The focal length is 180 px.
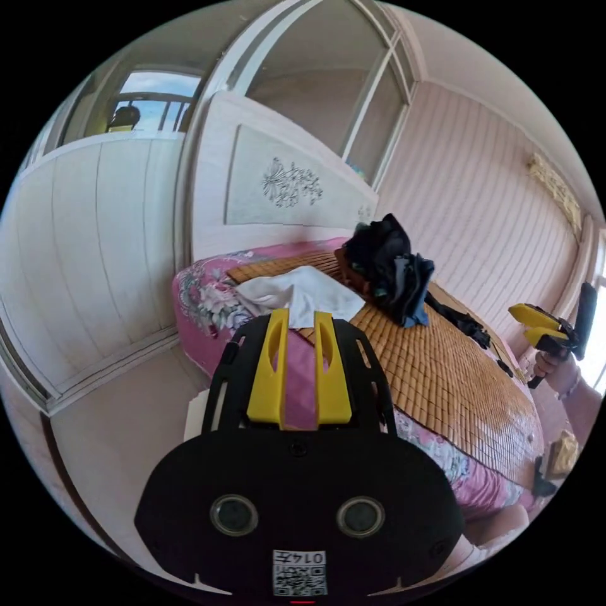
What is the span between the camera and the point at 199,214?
1.629 ft

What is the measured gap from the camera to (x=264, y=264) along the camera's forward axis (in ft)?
2.311

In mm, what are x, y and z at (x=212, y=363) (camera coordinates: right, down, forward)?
(-344, 197, 587)

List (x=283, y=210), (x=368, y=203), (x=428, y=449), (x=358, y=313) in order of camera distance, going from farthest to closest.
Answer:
(x=368, y=203), (x=283, y=210), (x=358, y=313), (x=428, y=449)

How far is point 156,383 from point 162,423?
24.1cm

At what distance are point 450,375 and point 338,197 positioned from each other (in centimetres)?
127.7

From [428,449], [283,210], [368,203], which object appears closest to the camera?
[428,449]

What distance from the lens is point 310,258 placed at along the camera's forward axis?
36.02 inches

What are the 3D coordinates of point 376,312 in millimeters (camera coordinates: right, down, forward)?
(292, 8, 704)

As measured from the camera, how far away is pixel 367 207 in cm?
165.8

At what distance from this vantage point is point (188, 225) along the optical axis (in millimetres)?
511

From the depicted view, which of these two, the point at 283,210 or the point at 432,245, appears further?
the point at 432,245

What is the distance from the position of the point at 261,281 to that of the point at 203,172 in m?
0.431

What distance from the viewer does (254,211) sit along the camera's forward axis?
0.669 metres

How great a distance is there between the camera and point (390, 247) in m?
0.645

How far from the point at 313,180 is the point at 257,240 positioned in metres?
0.486

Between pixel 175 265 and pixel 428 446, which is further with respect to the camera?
pixel 175 265

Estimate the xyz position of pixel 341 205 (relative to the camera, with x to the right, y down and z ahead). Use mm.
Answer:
(272, -807, 1223)

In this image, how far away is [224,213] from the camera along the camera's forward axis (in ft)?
1.866

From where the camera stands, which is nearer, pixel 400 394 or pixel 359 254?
pixel 400 394

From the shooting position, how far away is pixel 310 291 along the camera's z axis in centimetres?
60.1

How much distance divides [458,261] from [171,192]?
8.920 feet

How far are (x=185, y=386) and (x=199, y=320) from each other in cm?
57.9
